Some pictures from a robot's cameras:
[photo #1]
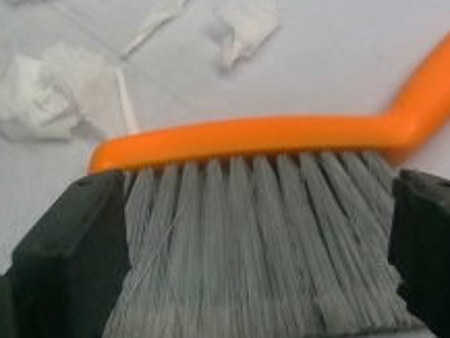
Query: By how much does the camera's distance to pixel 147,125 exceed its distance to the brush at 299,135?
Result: The gap is 2.5 cm.
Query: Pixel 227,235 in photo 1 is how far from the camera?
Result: It's 14.7 cm away.
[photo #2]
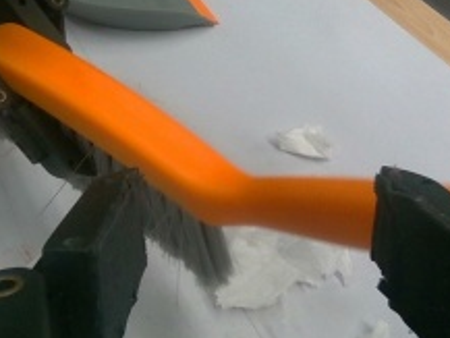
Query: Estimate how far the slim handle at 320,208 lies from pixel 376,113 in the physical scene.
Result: My estimate is 26.3 cm.
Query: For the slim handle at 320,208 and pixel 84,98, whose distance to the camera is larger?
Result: Pixel 84,98, by depth.
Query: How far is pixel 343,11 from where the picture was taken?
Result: 45.3 cm or so.
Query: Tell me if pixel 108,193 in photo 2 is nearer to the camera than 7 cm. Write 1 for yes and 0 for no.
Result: 0
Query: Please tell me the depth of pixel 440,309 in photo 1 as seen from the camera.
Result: Pixel 440,309 in photo 1 sits about 7.9 cm away.
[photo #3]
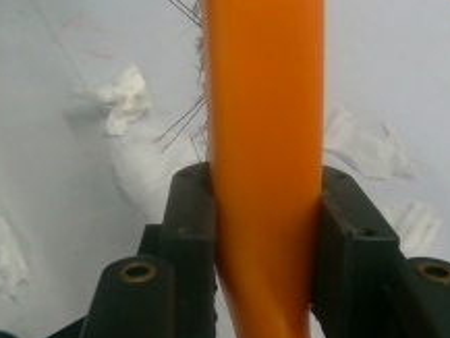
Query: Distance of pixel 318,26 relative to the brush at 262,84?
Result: I'd say 1.5 cm.
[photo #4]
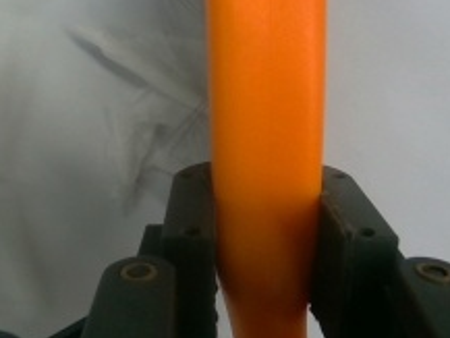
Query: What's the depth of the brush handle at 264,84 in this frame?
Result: Roughly 8.2 cm.
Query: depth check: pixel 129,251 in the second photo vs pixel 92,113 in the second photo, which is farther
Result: Farther: pixel 92,113 in the second photo
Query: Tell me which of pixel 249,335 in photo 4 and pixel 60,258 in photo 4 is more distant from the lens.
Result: Pixel 60,258 in photo 4, I'd say.
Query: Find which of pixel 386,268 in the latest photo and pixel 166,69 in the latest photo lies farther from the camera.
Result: Pixel 166,69 in the latest photo is the farther one.
